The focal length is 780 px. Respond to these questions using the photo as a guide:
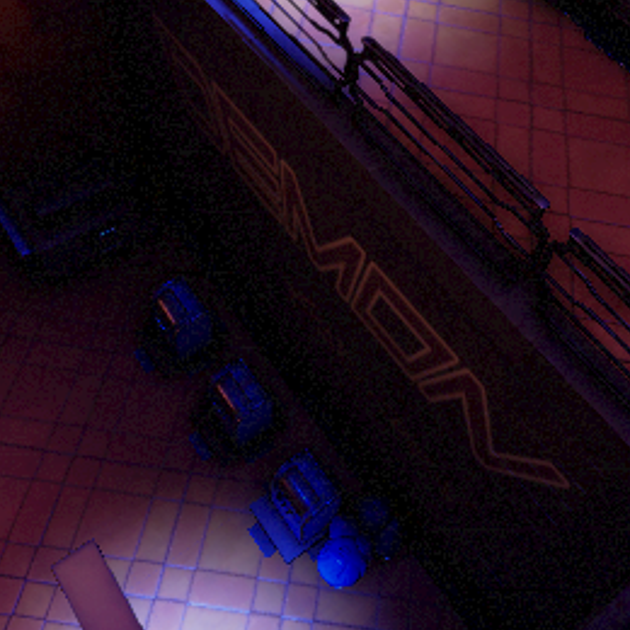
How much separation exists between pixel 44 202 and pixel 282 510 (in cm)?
636

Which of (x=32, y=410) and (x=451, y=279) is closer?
(x=451, y=279)

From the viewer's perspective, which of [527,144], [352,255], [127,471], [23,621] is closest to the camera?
[527,144]

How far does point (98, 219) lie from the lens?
13.5 metres

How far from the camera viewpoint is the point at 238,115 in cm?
1052

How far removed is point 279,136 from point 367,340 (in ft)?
9.68

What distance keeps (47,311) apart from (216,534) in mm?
4877

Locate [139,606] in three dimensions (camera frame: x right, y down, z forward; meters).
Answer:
(-2.30, 3.86, 11.72)

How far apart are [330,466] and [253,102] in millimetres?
5942

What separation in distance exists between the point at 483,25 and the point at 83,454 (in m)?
8.76

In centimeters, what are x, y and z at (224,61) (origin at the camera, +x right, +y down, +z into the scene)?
(-117, -338, 1006)

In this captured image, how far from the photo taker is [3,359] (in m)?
13.5

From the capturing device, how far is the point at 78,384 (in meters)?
13.4

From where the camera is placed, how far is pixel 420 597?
38.9 ft

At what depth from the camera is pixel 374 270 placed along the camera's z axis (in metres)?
9.32

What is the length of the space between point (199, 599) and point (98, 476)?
2414 millimetres

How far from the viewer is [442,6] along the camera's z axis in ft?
33.7

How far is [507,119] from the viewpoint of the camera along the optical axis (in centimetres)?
916

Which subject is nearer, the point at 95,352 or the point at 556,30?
the point at 556,30

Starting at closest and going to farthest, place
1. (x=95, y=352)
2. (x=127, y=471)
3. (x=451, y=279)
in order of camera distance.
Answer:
(x=451, y=279)
(x=127, y=471)
(x=95, y=352)

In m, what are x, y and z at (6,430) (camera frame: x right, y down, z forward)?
(-4.62, 1.61, 12.94)

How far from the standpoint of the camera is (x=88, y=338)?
543 inches
